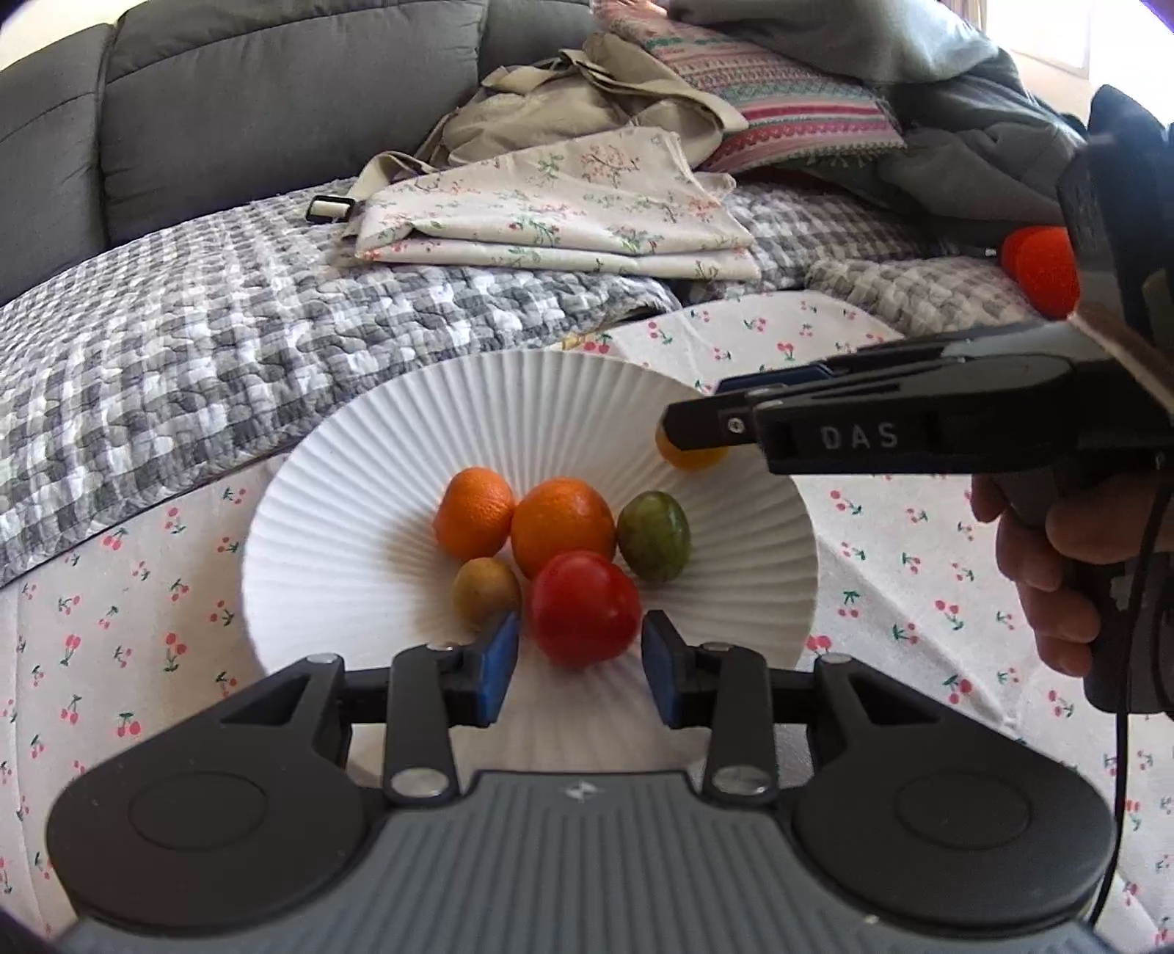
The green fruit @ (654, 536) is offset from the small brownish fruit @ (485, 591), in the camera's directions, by 5.9 cm right, 1.9 cm up and 0.8 cm forward.
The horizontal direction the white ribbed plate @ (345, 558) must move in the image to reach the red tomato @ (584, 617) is right.
